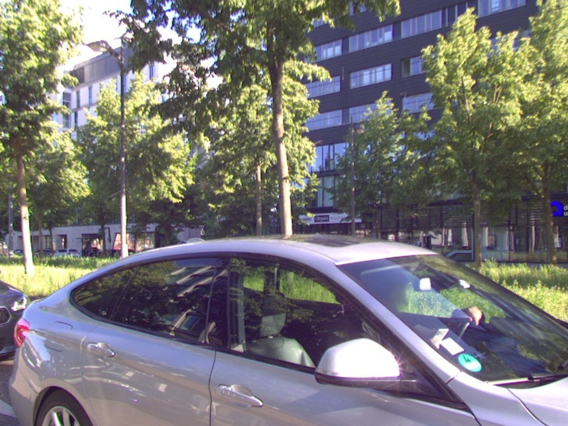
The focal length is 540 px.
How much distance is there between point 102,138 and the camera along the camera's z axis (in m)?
29.5

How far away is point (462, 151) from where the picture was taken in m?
19.1

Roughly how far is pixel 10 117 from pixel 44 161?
24166 mm

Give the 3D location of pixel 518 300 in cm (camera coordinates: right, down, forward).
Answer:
(123, 45, 292)

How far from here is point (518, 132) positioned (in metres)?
18.8

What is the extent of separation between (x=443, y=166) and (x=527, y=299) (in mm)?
16540

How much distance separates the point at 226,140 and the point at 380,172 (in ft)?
35.7

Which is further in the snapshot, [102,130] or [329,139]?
[329,139]

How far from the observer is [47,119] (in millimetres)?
15317

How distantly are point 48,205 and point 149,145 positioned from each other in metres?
12.0

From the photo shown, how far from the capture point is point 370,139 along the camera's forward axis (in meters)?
33.9

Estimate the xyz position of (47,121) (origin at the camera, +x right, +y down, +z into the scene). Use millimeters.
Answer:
(-6904, -2597, 15296)

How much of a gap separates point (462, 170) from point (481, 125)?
1.53m

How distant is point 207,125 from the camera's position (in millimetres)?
11733

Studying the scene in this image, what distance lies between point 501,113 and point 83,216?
4184 centimetres

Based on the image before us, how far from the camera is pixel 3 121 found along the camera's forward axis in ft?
50.4

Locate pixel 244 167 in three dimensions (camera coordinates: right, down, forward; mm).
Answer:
(-2158, -2373, 29013)

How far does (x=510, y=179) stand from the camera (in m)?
28.0

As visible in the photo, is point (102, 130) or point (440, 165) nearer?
point (440, 165)

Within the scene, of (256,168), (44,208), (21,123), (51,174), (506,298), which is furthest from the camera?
(44,208)

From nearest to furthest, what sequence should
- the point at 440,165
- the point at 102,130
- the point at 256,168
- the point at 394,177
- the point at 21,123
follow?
1. the point at 21,123
2. the point at 440,165
3. the point at 256,168
4. the point at 102,130
5. the point at 394,177

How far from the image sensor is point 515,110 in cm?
1963

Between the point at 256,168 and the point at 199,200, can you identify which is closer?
the point at 256,168
